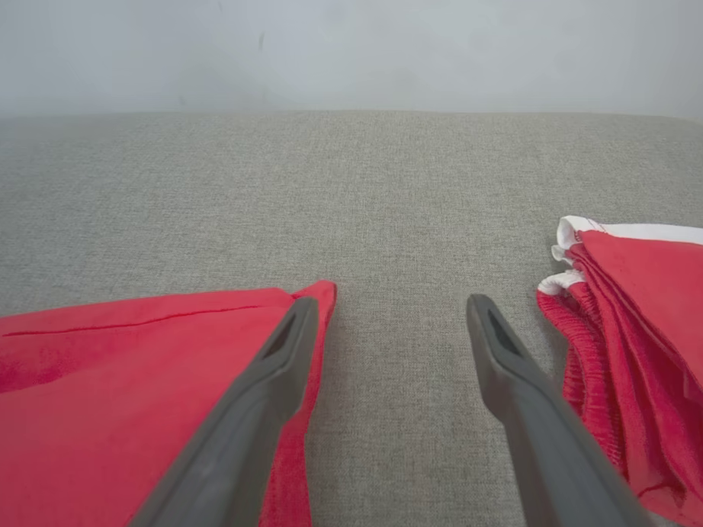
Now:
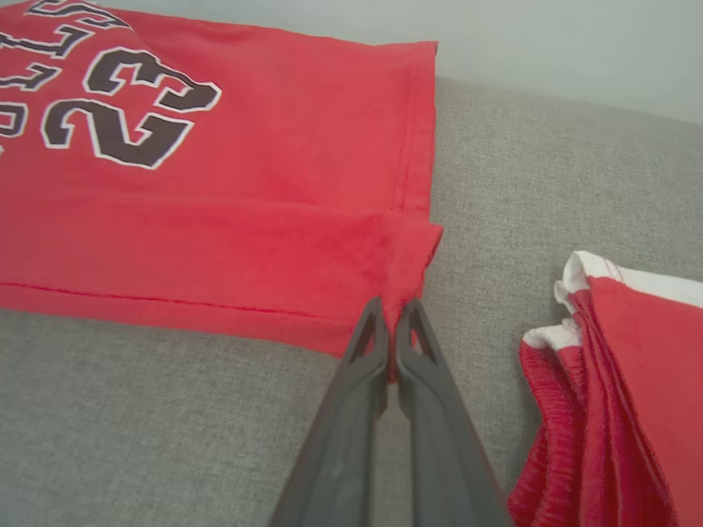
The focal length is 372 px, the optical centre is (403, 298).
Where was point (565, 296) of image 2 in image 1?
[562, 254]
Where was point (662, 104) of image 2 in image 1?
[604, 106]
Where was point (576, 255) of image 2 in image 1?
[564, 219]
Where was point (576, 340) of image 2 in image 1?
[580, 279]
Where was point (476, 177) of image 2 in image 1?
[467, 181]
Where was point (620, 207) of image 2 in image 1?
[589, 185]
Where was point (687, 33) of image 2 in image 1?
[611, 44]
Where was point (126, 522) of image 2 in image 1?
hidden
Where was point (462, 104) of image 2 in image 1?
[440, 128]
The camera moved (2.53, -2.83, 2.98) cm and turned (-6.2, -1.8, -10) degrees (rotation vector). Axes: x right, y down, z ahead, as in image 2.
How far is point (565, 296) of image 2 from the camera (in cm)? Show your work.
In image 1: (562, 254)
Lens distortion: small
Without the rotation = (562, 254) rotated by (6.2, 1.8, 10) degrees = (587, 242)
Parallax in y = 242 - 296 = -54 px
Pixels from centre = 242 - 298 = -56 px
Depth = (focal length · move down - pixels from centre · move ahead) / parallax = (372 · (-2.83) - (-56) · 2.98) / (-54) = (-1052.76 - (-166.88)) / (-54) = -885.88 / (-54) = 16.4 cm
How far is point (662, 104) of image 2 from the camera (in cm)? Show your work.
In image 1: (604, 106)
Lens distortion: too large to triangulate
Depth ≈ 39.2 cm
